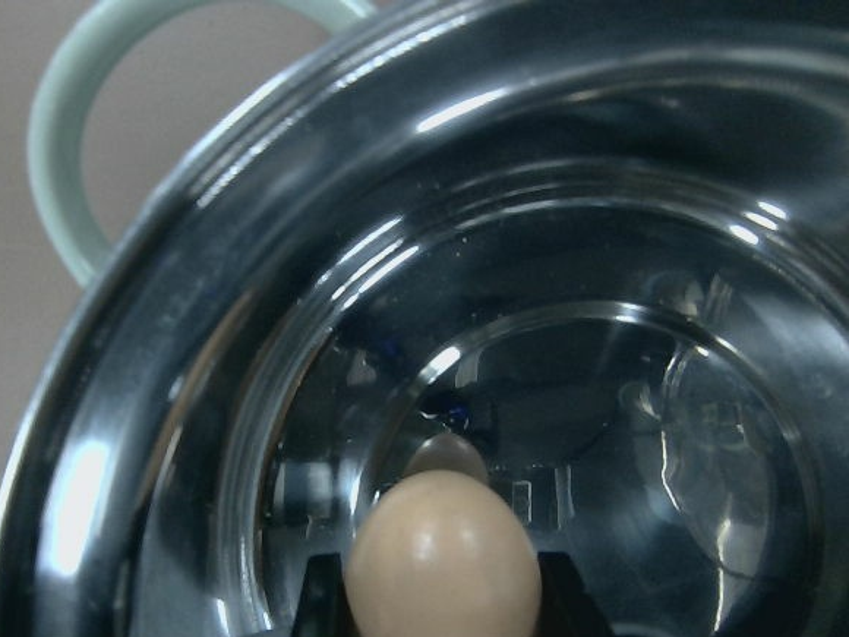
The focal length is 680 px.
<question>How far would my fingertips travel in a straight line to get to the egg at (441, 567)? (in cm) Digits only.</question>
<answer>3</answer>
